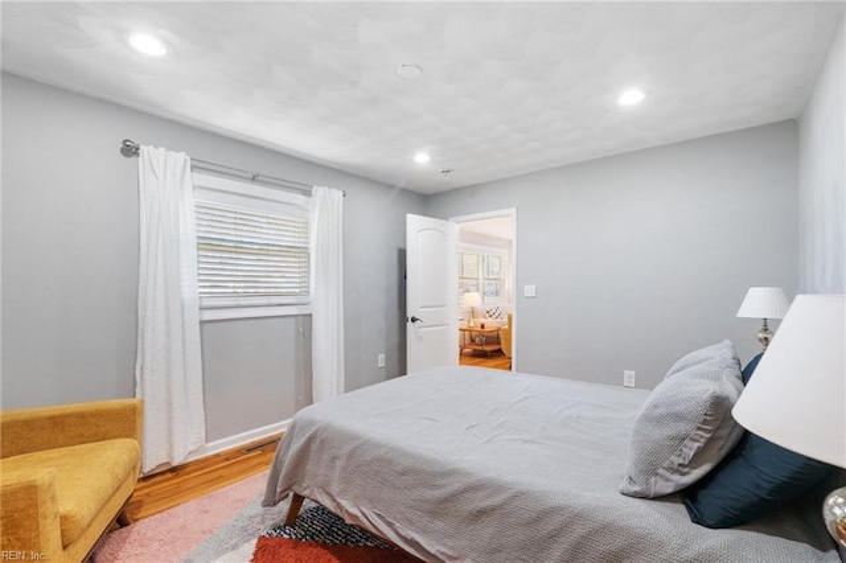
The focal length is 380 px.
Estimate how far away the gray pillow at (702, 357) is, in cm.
163.0
